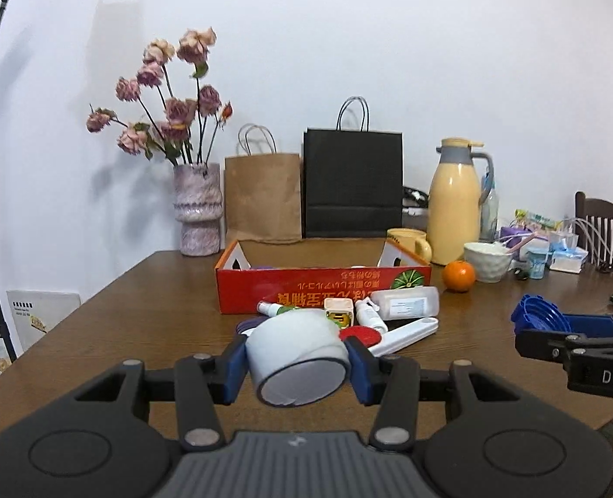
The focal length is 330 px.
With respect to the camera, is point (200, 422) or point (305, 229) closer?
point (200, 422)

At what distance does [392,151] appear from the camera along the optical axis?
799 millimetres

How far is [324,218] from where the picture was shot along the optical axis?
825 mm

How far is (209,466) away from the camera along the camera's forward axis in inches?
1.86

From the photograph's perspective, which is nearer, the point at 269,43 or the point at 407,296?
the point at 407,296

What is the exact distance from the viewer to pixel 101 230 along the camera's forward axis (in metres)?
0.894

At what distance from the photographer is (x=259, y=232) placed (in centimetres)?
85.7

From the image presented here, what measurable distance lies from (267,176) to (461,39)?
0.813 metres

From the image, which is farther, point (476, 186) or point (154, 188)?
point (154, 188)

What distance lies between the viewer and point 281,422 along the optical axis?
0.255m

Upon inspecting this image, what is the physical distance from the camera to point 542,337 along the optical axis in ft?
0.516

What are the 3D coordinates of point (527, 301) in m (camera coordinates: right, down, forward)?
(0.160, 0.036, 0.195)

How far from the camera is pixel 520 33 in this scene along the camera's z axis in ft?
2.736

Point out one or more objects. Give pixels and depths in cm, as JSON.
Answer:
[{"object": "white tape roll", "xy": [301, 360], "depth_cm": 11.8}, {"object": "wooden table", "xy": [135, 321], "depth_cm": 43.8}, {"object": "red cardboard box", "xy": [322, 287], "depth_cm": 47.4}]

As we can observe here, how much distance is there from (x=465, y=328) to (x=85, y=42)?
4.312 ft

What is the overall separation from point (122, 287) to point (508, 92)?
4.235ft

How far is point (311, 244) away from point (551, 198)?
0.992 metres

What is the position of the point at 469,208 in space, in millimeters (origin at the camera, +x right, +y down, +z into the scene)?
(389, -99, 707)
